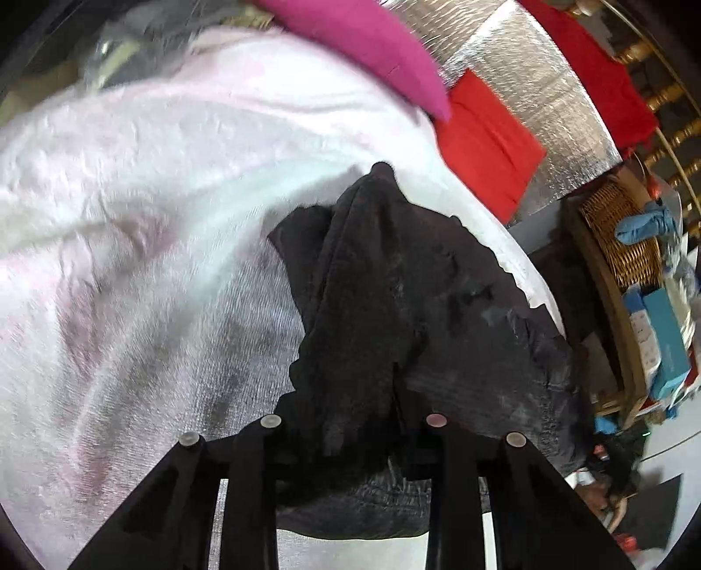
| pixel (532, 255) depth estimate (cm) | 111.5 |
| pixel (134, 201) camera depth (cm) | 13.2 |
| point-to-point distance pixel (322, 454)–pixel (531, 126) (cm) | 111.2 |
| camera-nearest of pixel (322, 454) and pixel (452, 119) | pixel (322, 454) |
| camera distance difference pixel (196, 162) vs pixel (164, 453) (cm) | 8.1 |
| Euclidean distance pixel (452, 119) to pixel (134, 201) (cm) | 79.2 |
